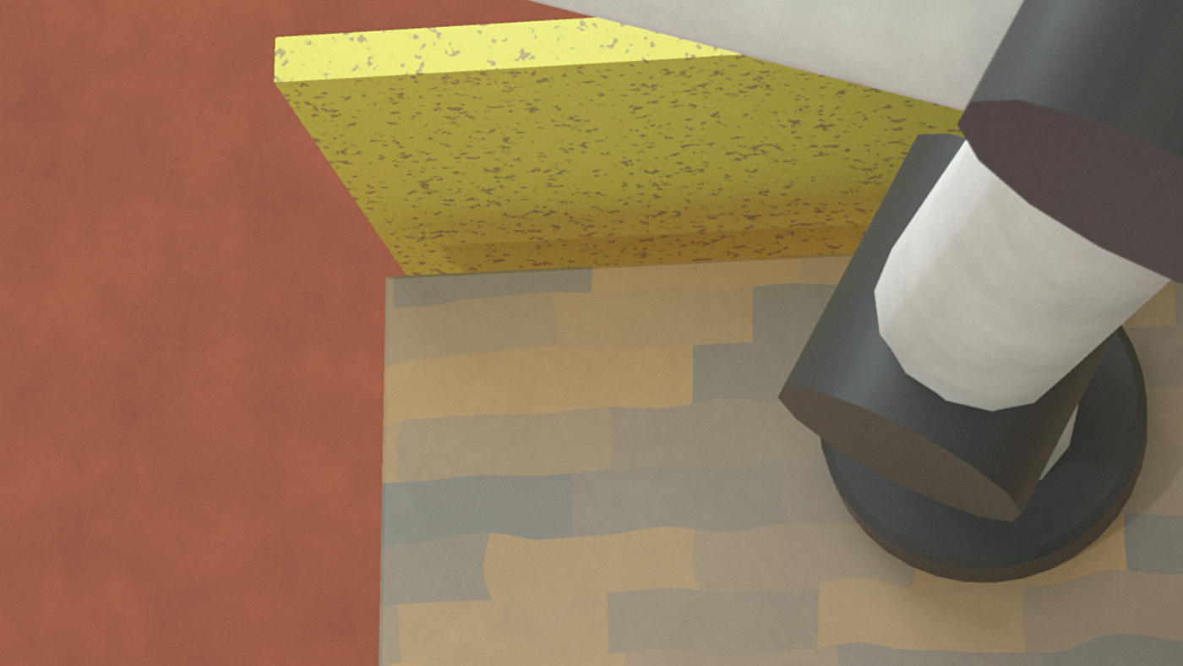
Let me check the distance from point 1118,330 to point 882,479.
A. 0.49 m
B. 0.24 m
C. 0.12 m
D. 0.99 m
C.
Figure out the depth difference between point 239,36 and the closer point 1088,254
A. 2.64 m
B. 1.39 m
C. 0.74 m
B.
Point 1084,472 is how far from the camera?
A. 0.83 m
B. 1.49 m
B.
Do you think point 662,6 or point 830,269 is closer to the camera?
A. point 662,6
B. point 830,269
A.
